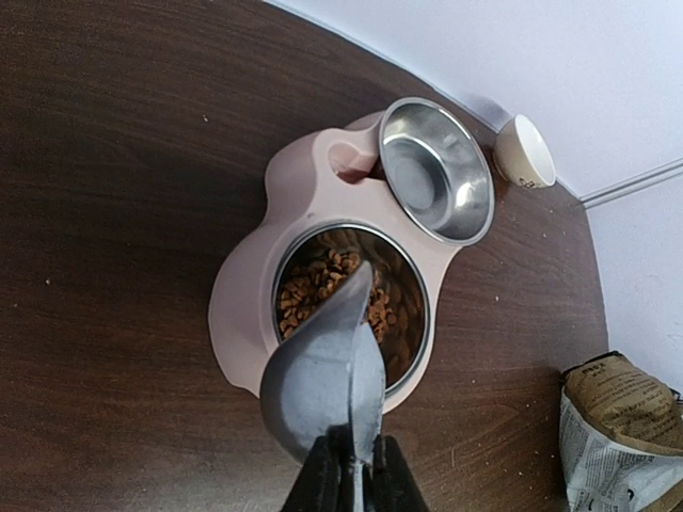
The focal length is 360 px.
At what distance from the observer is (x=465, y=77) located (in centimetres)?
46.3

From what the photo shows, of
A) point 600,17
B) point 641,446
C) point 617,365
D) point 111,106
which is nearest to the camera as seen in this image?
point 111,106

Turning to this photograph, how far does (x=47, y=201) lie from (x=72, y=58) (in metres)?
0.124

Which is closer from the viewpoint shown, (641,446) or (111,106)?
(111,106)

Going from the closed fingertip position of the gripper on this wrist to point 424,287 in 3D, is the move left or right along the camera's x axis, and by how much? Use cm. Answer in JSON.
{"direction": "right", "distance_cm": 5.2}

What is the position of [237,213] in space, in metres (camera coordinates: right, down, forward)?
(-0.081, -0.038, 0.246)

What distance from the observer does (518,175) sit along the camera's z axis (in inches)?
18.29

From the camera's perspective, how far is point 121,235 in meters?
0.193

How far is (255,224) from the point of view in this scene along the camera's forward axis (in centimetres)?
25.2

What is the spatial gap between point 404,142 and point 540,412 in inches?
15.63

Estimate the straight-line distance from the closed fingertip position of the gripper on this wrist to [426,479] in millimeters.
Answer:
247

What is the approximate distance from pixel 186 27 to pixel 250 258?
0.233m

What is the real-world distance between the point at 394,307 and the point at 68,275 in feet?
0.724

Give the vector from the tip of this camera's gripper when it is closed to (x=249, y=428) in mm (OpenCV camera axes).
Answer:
(-68, 53, 119)

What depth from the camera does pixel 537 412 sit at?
42.0cm

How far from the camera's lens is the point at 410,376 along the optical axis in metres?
0.237

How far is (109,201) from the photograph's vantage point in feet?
0.631

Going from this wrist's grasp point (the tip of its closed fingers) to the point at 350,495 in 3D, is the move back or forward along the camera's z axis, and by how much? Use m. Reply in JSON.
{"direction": "back", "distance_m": 0.022}

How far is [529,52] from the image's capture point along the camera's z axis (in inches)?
15.96

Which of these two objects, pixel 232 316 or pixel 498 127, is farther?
pixel 498 127

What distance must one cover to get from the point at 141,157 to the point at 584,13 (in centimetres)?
53.2

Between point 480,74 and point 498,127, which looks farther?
point 498,127

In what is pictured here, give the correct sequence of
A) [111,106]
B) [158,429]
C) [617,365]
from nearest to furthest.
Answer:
[158,429] < [111,106] < [617,365]

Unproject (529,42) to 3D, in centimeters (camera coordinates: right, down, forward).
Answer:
(24.6, -30.9, 38.7)

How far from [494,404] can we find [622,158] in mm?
652

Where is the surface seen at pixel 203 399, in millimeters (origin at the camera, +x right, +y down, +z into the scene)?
(-92, 83, 201)

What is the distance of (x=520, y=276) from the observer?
46.2 cm
